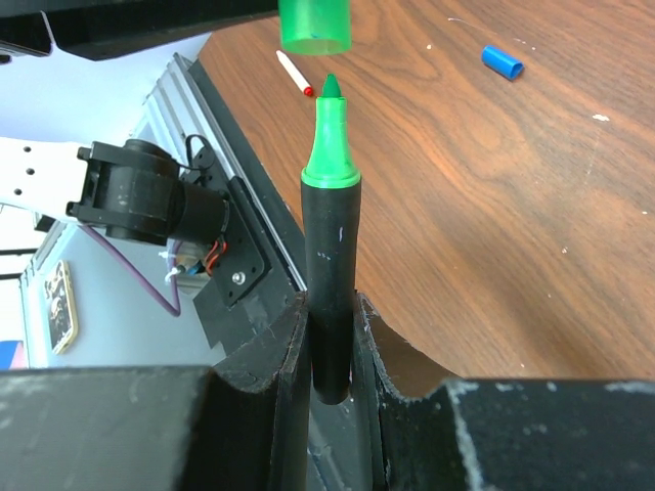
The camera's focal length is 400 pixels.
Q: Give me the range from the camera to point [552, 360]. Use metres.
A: 0.250 metres
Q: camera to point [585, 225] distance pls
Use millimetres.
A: 251 millimetres
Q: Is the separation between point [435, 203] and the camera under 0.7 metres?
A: yes
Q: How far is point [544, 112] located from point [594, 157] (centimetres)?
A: 4.7 centimetres
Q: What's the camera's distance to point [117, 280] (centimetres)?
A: 58.0 centimetres
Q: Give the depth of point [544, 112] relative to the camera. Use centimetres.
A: 27.5 centimetres
